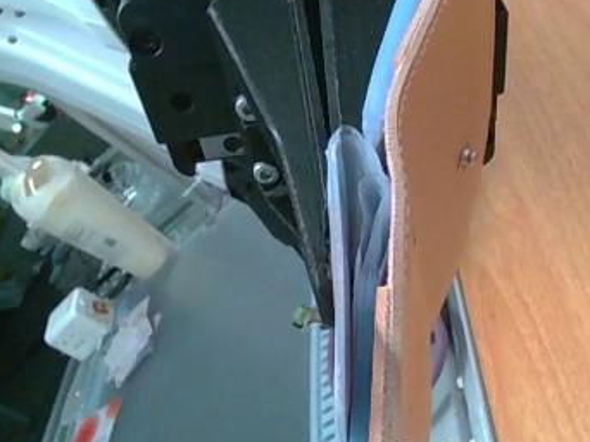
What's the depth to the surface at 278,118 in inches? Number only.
5.6
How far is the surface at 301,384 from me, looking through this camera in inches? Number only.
19.6
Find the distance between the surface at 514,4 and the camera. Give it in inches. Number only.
22.9
